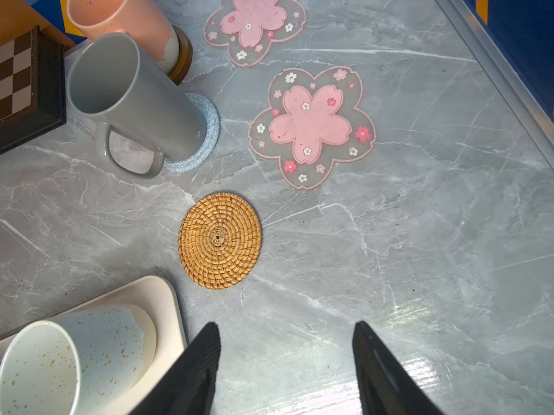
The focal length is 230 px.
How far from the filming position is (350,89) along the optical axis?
11.01 inches

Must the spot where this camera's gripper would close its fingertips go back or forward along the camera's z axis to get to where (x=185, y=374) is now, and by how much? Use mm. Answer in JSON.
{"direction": "back", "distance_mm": 26}

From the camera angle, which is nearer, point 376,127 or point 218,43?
point 376,127

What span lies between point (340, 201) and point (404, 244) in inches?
3.02

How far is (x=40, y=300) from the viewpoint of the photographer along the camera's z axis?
34.2cm

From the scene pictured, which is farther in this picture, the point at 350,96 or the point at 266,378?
the point at 350,96

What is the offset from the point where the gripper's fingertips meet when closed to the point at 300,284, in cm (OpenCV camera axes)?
(2.3, 3.1, 16.2)

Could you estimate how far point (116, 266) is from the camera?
321mm

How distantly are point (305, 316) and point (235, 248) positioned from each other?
0.346 ft

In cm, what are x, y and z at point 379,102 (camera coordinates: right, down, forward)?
(12.2, -11.7, 26.9)

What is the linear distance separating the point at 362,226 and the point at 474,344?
139mm

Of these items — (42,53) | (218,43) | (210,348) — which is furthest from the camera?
(42,53)

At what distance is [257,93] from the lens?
0.313 m

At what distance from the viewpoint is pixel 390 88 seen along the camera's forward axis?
26.9 centimetres

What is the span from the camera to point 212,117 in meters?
0.316

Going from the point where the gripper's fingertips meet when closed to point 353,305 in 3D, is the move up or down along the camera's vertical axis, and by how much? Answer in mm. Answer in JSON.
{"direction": "down", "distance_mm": 47}

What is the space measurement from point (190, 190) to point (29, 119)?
29.5 centimetres

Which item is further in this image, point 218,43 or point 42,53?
point 42,53

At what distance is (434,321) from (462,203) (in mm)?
113

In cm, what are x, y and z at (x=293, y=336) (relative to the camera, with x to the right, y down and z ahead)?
(1.8, 12.8, 25.1)

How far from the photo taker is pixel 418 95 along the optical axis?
10.22 inches

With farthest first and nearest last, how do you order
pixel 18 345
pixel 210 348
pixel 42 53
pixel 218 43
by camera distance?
pixel 42 53, pixel 218 43, pixel 18 345, pixel 210 348

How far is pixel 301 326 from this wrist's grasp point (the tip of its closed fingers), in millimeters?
172

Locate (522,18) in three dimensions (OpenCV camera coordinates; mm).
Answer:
(286, -205, 255)

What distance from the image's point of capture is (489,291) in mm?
215

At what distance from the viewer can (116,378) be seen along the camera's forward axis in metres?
0.224

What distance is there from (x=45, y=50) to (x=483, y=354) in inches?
27.91
